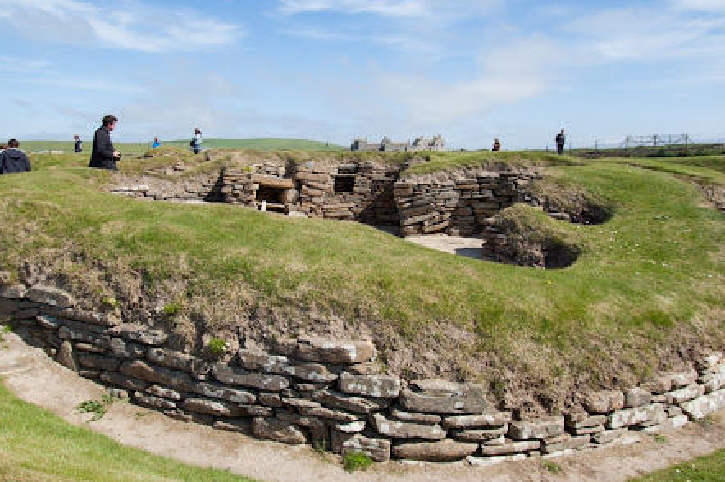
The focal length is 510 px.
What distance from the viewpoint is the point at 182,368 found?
8.18 m

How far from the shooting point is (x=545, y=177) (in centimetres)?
1829

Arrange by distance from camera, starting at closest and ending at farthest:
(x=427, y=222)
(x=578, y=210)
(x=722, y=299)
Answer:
(x=722, y=299), (x=578, y=210), (x=427, y=222)

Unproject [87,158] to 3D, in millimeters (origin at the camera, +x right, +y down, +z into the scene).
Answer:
(-12038, -3645, 22338)

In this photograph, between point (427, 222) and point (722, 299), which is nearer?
point (722, 299)

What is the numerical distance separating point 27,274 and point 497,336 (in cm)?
852

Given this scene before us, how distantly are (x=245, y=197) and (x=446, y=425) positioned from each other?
47.8 feet

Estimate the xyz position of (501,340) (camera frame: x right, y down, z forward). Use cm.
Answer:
(216, 154, 812)

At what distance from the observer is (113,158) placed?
16187mm

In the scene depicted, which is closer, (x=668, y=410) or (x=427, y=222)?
(x=668, y=410)

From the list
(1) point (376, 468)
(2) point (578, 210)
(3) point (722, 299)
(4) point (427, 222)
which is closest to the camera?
(1) point (376, 468)

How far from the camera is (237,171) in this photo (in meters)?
20.2

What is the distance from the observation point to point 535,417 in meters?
7.75

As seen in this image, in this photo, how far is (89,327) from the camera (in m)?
8.88

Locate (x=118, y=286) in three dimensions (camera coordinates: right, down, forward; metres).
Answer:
(-4.25, 0.78, 8.99)

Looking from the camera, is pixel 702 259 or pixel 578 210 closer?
pixel 702 259

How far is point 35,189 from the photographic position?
1154 cm

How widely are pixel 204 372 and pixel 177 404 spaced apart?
745 millimetres

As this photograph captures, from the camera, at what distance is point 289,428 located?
7.76 metres

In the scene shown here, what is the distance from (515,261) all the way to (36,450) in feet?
38.3

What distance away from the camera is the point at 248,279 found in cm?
864

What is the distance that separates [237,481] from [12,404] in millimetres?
3745

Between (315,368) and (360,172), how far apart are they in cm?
1532
